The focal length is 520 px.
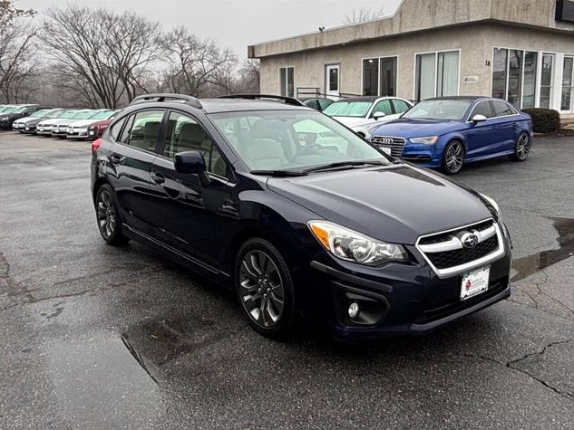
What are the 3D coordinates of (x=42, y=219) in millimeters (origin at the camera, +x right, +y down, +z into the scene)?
(-3494, 65, 7426)

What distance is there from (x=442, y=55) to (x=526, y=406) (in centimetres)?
1789

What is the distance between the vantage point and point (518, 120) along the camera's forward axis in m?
11.7

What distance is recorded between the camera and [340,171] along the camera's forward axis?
396 cm

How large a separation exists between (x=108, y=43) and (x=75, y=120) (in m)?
31.6

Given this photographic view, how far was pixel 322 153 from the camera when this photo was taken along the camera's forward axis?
436cm

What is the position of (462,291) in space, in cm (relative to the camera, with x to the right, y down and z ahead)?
(106, 47, 316)

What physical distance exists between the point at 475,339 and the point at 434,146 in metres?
6.73

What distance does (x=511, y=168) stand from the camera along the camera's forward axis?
1117cm

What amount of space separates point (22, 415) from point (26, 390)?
0.85ft

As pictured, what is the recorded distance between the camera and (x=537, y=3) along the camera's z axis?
58.5 ft

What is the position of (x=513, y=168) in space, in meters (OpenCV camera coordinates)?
(4.86, -0.99, 11.17)

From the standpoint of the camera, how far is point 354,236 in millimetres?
3068

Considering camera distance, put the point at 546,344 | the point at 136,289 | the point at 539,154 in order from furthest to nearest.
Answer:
the point at 539,154 > the point at 136,289 > the point at 546,344

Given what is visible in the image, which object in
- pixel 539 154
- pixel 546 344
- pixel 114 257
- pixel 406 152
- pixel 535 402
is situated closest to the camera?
pixel 535 402

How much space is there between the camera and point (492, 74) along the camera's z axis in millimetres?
18004

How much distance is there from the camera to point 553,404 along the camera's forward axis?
280 centimetres

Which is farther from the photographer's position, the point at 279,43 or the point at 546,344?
the point at 279,43

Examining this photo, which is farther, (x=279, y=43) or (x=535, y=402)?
(x=279, y=43)

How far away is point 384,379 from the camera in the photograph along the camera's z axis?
308 centimetres

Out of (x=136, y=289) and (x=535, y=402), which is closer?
(x=535, y=402)

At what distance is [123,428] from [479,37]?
58.6ft

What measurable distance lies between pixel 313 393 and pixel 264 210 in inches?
47.3
